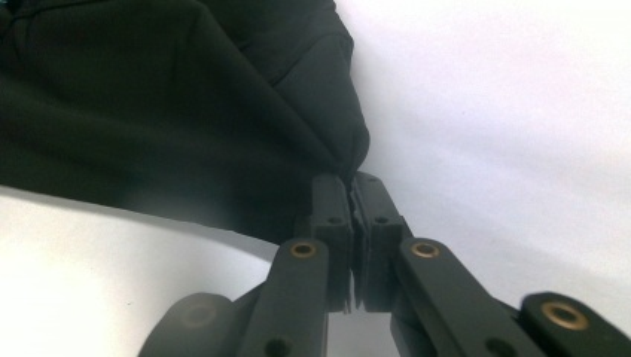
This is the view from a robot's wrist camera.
Need depth of the spot at (563,137) from the camera. (Unit: mm) No need to be exact. Don't use digits. One hundred forty-two millimetres
How long would a straight line from the spot at (543,333) to the spot at (374,116) be, in mm? No need to be exact. Don't use digits. One hundred twenty-seven millimetres
From the camera, how far is the spot at (27,146), in mm? No need to be exact. Don't use digits. One hundred seventy-one millimetres
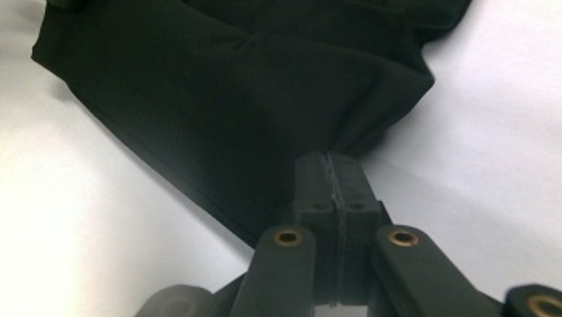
Need depth of the spot at (511,45) from the camera. (Unit: mm) No need to be exact. Don't use digits. One hundred fifty-six millimetres
How long would a straight line from the spot at (353,5) to the spot at (446,140) be, in mm? No need to be exact. Don't use digits. Eighty-three millimetres
From the camera, how far is the spot at (446,140), in mm? No need to be exact. Don't use digits. One hundred thirty-nine millimetres
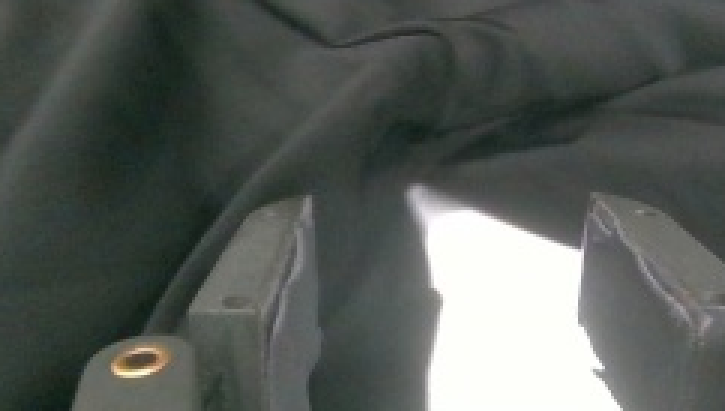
Need depth of the spot at (381,88) from the camera. (Unit: mm) No need to be exact. Don't use digits. One hundred fifty-four millimetres
How long would a straight line from the spot at (690,250) to the spot at (381,88) be, in mm? No need to be exact. Don't use digits. Ninety millimetres
From the camera, how far is the spot at (109,91), in mm? No need to be exact. Don't use digits. One hundred thirty-six millimetres
